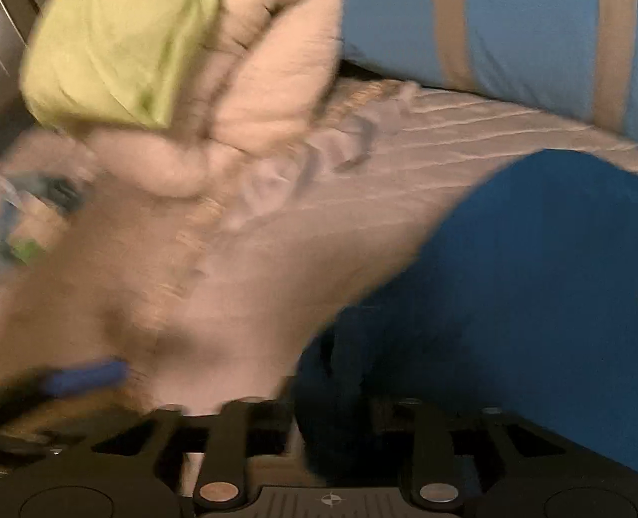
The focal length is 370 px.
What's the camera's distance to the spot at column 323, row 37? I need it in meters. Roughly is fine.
~0.44 m.
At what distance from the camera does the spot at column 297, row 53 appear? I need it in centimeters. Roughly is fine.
~43 cm.
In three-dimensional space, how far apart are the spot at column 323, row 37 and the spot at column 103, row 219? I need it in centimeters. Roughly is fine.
~45 cm.
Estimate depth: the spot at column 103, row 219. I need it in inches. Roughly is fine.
~22 in.
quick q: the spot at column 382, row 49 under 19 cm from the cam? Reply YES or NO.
NO.
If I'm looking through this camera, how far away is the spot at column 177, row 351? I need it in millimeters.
~325 mm.
